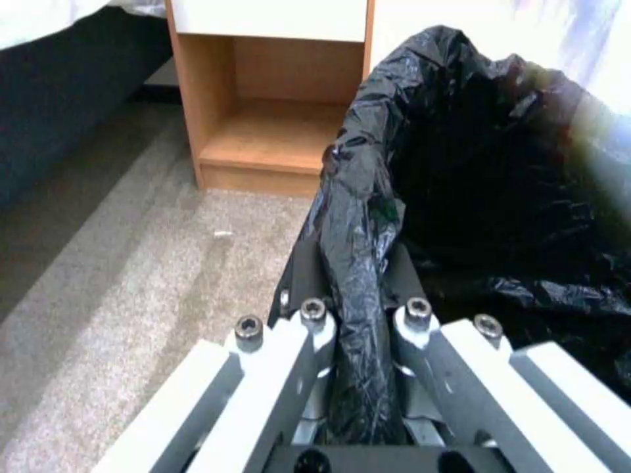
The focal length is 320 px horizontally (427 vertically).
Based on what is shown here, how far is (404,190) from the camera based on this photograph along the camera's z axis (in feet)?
0.615

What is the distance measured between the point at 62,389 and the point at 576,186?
0.635 m

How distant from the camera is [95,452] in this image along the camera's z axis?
0.417 m

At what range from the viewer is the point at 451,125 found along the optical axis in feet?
0.566

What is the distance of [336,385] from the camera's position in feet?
0.303

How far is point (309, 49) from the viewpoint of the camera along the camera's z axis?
0.905m

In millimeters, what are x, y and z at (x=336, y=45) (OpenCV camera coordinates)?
(64, -397, 892)

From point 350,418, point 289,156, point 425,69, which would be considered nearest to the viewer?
point 350,418

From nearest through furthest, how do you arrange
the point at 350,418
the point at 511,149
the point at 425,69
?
1. the point at 350,418
2. the point at 425,69
3. the point at 511,149

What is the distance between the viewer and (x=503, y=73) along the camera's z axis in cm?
16.4

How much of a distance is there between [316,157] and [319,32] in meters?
0.228

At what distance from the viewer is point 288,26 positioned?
23.23 inches

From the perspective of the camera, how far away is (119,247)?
2.155ft

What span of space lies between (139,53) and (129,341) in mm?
450

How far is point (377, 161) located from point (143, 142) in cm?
97.2

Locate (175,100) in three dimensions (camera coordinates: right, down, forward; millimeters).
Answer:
(-476, -346, 1092)

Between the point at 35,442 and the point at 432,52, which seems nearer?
the point at 432,52

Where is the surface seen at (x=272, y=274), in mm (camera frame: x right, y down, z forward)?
(-80, 59, 625)

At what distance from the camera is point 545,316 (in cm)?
20.9

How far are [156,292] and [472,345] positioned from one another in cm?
61.2

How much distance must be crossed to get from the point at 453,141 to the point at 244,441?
16.5cm

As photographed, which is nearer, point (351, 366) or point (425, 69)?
point (351, 366)
